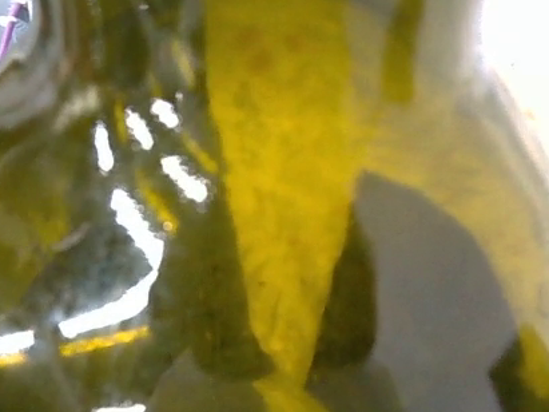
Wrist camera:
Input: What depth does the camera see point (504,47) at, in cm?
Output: Roughly 36.9 cm.
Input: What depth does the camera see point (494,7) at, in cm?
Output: Roughly 37.4 cm.
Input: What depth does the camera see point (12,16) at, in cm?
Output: Roughly 52.9 cm.
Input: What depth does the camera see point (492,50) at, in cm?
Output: Roughly 37.1 cm.
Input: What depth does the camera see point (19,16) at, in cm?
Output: Roughly 53.0 cm.
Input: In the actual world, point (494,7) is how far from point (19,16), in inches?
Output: Approximately 17.3 in.
